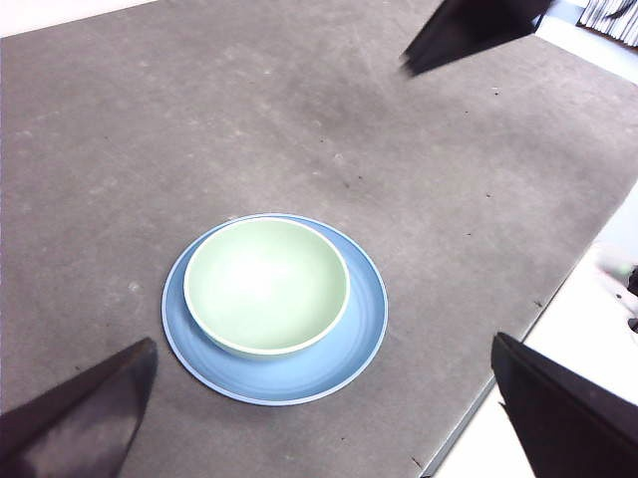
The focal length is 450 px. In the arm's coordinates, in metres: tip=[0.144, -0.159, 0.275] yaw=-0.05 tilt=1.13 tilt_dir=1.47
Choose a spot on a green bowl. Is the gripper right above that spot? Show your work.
Green bowl: at (266, 281)
Going straight down, the gripper lands: below the image
Offset right in the image ≈ -0.036 m
Offset up in the image ≈ 0.210 m
Image right, in the arm's axes = (cos(yaw), sin(yaw)) = (cos(-0.05), sin(-0.05)) = (0.999, -0.050)
Image up, in the arm's axes = (-sin(yaw), cos(yaw)) = (0.050, 0.999)
Move = offset right × image right + offset up × image up = -0.036 × (0.999, -0.050) + 0.210 × (0.050, 0.999) = (-0.025, 0.212) m
New position = tip + move = (0.144, -0.159) + (-0.025, 0.212) = (0.119, 0.053) m
Distance to move = √((-0.025)² + 0.212²) = 0.213 m
Lined up (within 0.02 m)? 0.213 ≥ 0.02, so no
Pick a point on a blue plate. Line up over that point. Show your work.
Blue plate: at (302, 377)
Going straight down, the gripper lands: below the image
Offset right in the image ≈ 0.003 m
Offset up in the image ≈ 0.117 m
Image right, in the arm's axes = (cos(yaw), sin(yaw)) = (cos(-0.05), sin(-0.05)) = (0.999, -0.050)
Image up, in the arm's axes = (-sin(yaw), cos(yaw)) = (0.050, 0.999)
Move = offset right × image right + offset up × image up = 0.003 × (0.999, -0.050) + 0.117 × (0.050, 0.999) = (0.009, 0.117) m
New position = tip + move = (0.144, -0.159) + (0.009, 0.117) = (0.153, -0.042) m
Distance to move = √(0.009² + 0.117²) = 0.117 m
Lined up already (within 0.02 m)? 0.117 ≥ 0.02, so no
